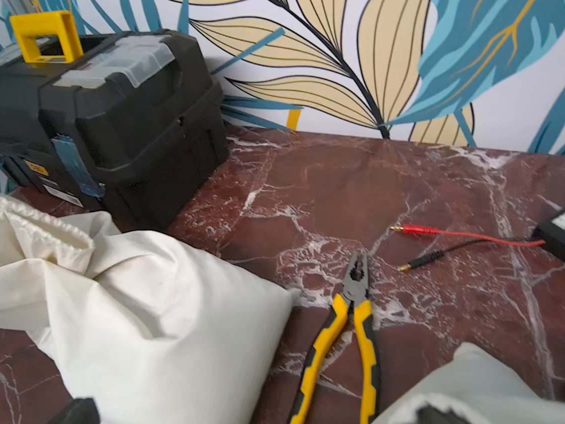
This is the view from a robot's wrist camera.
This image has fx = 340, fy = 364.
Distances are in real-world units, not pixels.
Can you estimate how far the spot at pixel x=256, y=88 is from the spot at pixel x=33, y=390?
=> 47.3 centimeters
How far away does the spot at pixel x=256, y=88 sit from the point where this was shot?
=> 55.0 centimeters
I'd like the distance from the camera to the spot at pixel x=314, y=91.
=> 51.7 centimeters
